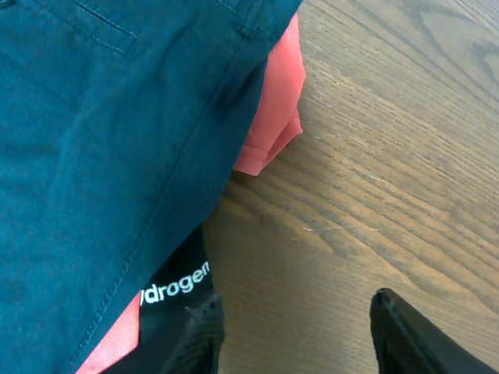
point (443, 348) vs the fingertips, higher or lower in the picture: lower
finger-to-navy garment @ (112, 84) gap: 15.6 cm
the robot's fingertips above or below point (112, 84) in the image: below
